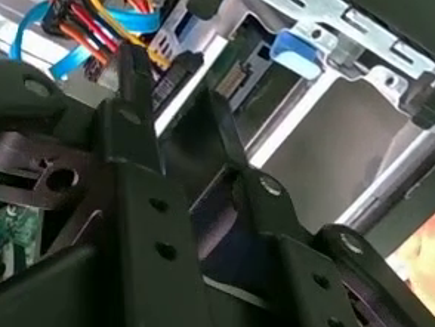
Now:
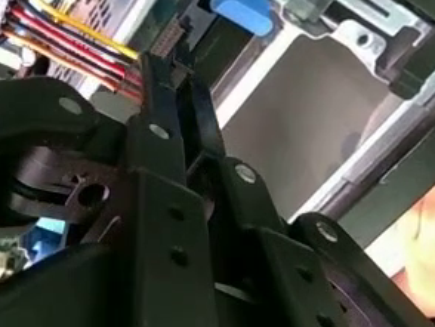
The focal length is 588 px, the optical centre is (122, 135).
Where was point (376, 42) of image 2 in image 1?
[400, 83]
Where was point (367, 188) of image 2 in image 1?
[392, 204]
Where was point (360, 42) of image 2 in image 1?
[387, 83]
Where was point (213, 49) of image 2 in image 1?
[267, 90]
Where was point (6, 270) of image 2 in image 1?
hidden
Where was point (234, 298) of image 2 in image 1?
on the gripper
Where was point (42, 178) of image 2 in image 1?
moved
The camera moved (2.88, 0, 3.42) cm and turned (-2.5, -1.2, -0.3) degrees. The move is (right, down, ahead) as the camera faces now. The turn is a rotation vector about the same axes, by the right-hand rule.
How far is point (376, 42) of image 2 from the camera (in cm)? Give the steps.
Match in image 1: (400, 83)
Lens distortion: small
Corrected for the turn = (400, 83) rotated by (2.5, 1.2, 0.3) degrees = (417, 58)
Shift in x = 417 − 376 = 41 px
Pixels from centre = 417 − 122 = 295 px
Depth = (focal length × move right − pixels from centre × move ahead) ÷ shift = (588 × 2.88 − 295 × 3.42) ÷ 41 = (1693.44 − 1008.9) ÷ 41 = 684.54 ÷ 41 = 16.7 cm
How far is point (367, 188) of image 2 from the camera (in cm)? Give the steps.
Match in image 1: (392, 204)
Lens distortion: small
Corrected for the turn = (392, 204) rotated by (2.5, 1.2, 0.3) degrees = (406, 180)
Shift in x = 406 − 367 = 39 px
Pixels from centre = 406 − 122 = 284 px
Depth = (focal length × move right − pixels from centre × move ahead) ÷ shift = (588 × 2.88 − 284 × 3.42) ÷ 39 = (1693.44 − 971.28) ÷ 39 = 722.16 ÷ 39 = 18.5 cm
